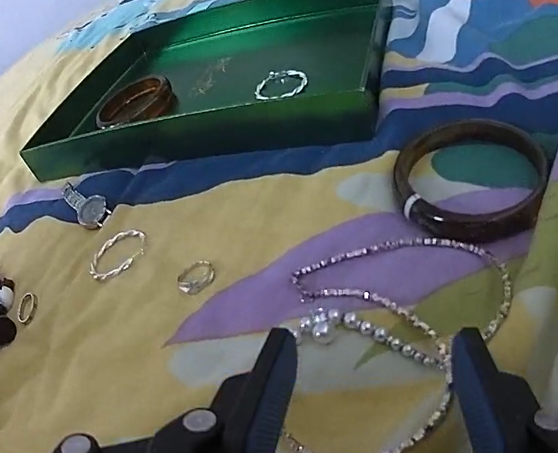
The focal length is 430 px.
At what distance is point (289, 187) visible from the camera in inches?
8.80

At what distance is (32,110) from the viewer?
51.5 cm

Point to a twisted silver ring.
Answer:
(281, 84)

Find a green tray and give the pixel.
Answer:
(212,141)

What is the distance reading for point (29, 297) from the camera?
0.249 metres

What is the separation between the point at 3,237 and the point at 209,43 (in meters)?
0.280

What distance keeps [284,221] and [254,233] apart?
0.62 inches

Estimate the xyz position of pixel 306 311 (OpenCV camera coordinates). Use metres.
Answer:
(0.010, 0.033, 0.164)

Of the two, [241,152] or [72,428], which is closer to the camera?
[72,428]

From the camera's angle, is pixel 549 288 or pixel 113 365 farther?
pixel 113 365

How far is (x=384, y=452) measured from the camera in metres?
0.114

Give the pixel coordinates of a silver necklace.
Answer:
[401,304]

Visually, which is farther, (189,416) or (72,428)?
(72,428)

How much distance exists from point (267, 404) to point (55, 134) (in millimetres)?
370

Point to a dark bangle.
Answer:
(471, 188)

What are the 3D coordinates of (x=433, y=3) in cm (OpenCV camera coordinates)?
(11.6, -18.1, 29.7)

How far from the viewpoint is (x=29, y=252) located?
281mm

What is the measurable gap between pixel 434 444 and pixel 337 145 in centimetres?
17.1

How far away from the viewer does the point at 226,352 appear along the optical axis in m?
0.163

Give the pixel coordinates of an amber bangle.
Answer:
(138, 105)

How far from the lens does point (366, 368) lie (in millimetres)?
138

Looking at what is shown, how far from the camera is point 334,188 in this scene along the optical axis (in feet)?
0.687
